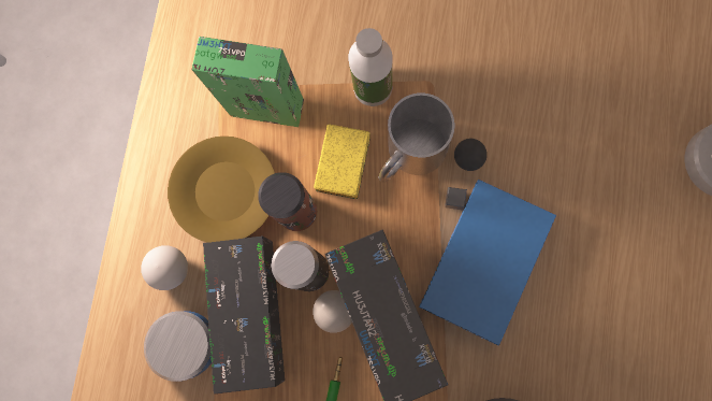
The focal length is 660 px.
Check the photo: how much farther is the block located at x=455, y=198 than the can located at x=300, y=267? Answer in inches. 4.5 in
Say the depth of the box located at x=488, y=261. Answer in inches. 32.6 in
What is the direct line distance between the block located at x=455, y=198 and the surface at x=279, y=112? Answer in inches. 9.9 in
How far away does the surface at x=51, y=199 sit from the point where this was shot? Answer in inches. 62.0 in
